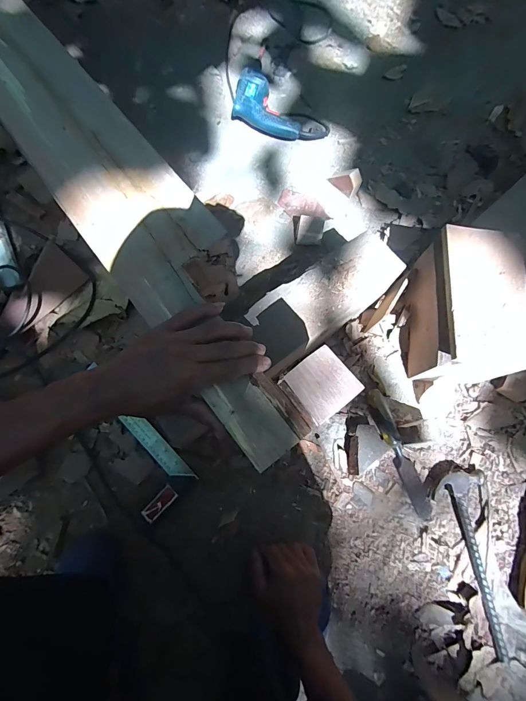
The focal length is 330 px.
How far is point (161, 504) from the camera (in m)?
0.58
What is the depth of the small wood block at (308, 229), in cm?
73.9
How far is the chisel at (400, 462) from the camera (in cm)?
61.8
